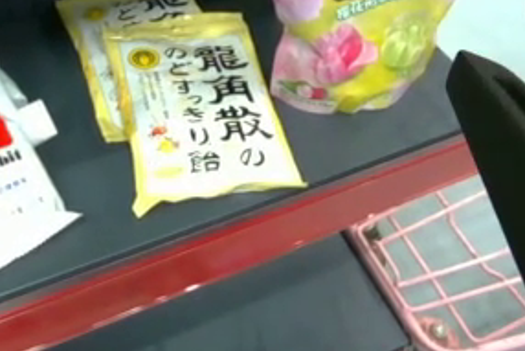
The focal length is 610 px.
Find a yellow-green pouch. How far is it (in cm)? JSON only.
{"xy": [210, 151], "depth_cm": 46.2}
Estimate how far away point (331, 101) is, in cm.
51.0
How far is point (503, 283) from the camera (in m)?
0.923
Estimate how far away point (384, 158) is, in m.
0.493
